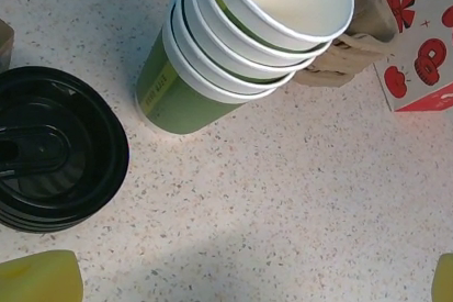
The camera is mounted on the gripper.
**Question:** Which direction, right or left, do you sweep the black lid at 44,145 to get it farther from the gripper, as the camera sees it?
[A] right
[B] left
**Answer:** [B]

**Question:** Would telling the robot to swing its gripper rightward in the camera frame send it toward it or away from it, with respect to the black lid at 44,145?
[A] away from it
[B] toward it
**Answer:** [A]

